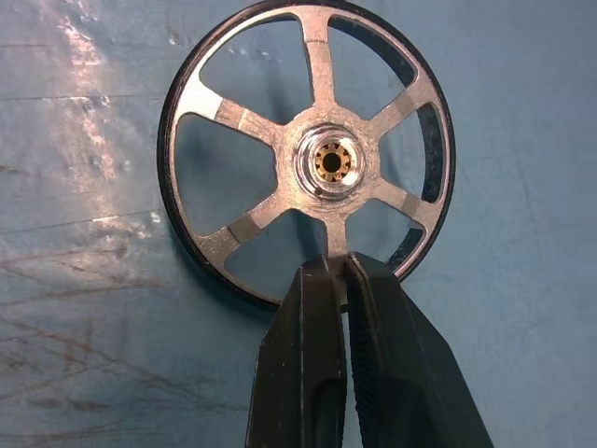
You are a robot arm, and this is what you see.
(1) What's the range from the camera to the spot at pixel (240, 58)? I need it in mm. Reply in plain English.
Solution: The z-distance from the camera to the spot at pixel (240, 58) is 131 mm.
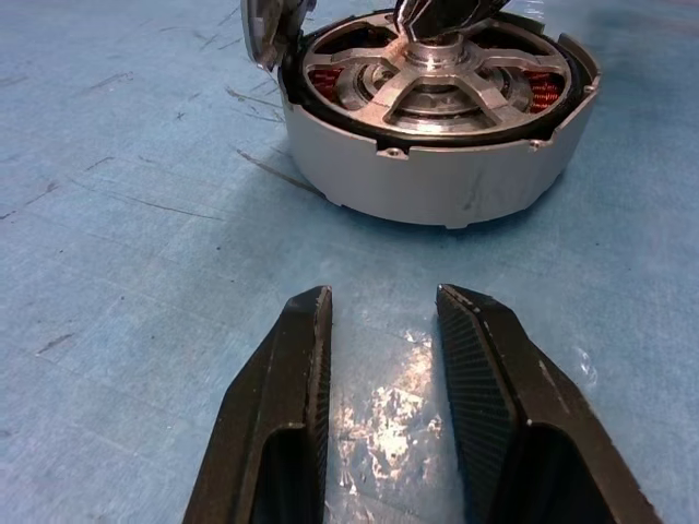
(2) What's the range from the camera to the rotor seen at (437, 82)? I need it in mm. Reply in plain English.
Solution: The z-distance from the camera to the rotor seen at (437, 82) is 120 mm.
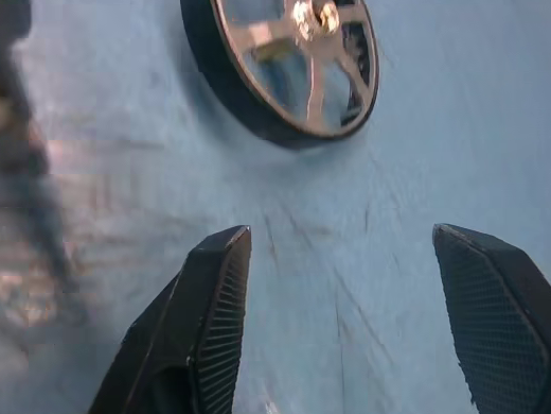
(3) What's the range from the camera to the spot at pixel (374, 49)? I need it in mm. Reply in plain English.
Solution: The z-distance from the camera to the spot at pixel (374, 49) is 178 mm.
